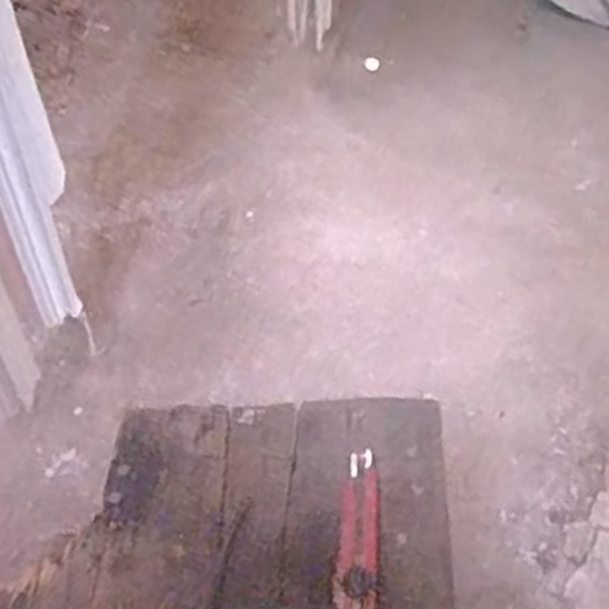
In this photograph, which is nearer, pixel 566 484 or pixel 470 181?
pixel 566 484

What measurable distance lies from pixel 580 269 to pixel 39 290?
91.5 centimetres

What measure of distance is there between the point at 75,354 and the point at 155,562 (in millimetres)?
801

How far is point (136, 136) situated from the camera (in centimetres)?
174.3

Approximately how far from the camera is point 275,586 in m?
0.628

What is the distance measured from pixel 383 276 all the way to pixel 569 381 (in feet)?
1.229

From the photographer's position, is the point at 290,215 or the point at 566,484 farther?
the point at 290,215

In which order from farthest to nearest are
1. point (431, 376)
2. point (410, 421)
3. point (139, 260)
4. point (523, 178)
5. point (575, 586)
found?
point (523, 178) > point (139, 260) > point (431, 376) > point (575, 586) > point (410, 421)

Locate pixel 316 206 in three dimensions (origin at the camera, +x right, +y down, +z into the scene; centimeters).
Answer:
(2.2, -18.6, 161.6)

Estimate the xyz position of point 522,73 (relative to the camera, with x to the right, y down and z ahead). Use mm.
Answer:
(498, -529, 1930)

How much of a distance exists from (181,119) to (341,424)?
4.031 feet

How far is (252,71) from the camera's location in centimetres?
192.5

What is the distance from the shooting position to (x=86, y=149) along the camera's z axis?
5.510 ft

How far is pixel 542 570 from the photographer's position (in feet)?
3.728

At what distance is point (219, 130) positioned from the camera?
178.0 cm

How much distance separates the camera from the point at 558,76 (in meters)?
1.908

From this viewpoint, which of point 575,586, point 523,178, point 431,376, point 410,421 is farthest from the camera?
point 523,178

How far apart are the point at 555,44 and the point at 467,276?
79.6 centimetres

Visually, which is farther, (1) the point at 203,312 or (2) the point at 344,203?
(2) the point at 344,203

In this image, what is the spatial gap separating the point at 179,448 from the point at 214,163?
1055 millimetres

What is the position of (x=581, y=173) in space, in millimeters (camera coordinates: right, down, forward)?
(551, -260, 1671)

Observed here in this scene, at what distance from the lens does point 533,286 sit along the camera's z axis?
148.8 centimetres

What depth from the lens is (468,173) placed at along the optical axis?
1.691m
